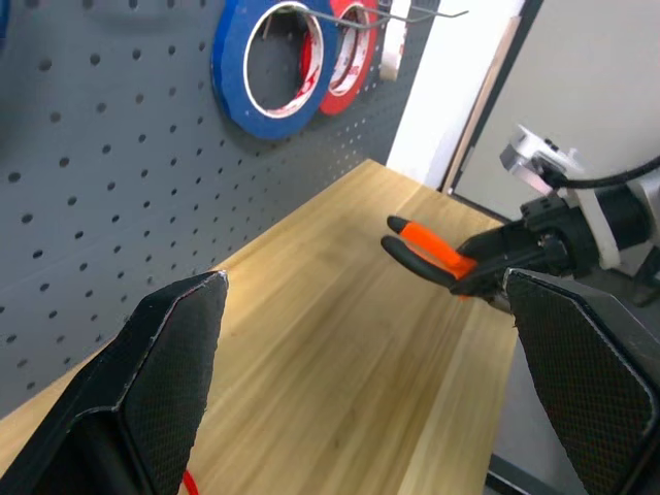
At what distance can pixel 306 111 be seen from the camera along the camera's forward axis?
0.369 meters

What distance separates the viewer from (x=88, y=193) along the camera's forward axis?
24.5cm

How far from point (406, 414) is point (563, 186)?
0.712 ft

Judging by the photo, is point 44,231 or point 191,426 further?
point 44,231

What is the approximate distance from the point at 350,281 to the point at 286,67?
22.3 cm

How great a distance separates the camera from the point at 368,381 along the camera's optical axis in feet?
1.165

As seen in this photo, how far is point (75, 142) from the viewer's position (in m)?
0.222

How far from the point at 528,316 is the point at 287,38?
0.319 metres

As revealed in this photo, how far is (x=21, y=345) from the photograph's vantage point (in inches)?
10.22

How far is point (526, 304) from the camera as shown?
94mm

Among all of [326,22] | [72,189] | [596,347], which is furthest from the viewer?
[326,22]

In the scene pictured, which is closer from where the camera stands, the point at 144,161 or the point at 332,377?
the point at 144,161

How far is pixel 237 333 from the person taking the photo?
358 mm

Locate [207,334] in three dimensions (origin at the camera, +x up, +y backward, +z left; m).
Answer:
(-0.019, -0.090, 0.027)

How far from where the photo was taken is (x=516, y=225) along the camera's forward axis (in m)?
0.326

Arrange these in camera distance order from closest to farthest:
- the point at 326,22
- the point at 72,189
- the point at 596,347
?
1. the point at 596,347
2. the point at 72,189
3. the point at 326,22

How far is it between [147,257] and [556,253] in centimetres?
30.9

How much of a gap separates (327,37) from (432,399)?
0.324 metres

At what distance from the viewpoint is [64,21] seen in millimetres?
187

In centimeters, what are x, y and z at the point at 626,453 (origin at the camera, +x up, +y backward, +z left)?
(-3.1, -6.1, -4.6)

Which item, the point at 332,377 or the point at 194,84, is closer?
the point at 194,84

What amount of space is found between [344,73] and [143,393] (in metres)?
0.401

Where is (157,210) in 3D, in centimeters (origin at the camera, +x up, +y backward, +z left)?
(2.9, -30.1, 12.8)
